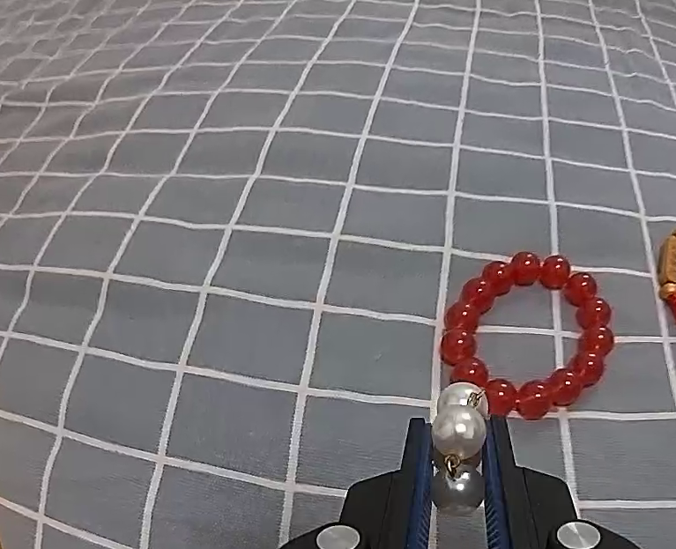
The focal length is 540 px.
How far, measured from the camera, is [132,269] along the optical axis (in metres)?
0.242

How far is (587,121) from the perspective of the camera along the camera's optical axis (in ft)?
0.968

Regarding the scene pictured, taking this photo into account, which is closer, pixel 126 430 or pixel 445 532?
pixel 445 532

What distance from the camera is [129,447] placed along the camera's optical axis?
0.625 ft

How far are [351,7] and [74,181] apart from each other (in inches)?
9.82

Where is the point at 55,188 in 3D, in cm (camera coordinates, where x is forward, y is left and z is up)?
(29.0, 17.1, 5.2)

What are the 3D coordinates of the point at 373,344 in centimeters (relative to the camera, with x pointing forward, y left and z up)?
(21.2, -1.4, -2.8)

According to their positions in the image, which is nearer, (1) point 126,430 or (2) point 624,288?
(1) point 126,430

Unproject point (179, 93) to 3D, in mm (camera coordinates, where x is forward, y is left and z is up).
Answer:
(334, 108, 118)

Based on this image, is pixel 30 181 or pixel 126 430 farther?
pixel 30 181

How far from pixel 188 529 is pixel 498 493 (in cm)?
12.9

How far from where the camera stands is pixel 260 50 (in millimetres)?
361

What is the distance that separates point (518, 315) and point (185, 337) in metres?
0.139

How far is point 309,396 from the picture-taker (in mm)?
200

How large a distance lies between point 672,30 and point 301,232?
0.390m

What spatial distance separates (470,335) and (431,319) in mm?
18

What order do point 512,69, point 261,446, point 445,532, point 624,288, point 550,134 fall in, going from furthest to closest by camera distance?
point 512,69 > point 550,134 > point 624,288 > point 261,446 > point 445,532

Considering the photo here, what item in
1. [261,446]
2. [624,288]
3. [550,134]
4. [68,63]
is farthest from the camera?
[68,63]

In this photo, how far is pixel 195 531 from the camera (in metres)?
0.171

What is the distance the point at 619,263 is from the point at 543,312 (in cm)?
5.1

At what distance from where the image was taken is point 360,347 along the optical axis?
8.34 inches

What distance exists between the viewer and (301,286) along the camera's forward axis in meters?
0.231

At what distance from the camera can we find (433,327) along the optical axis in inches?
8.47
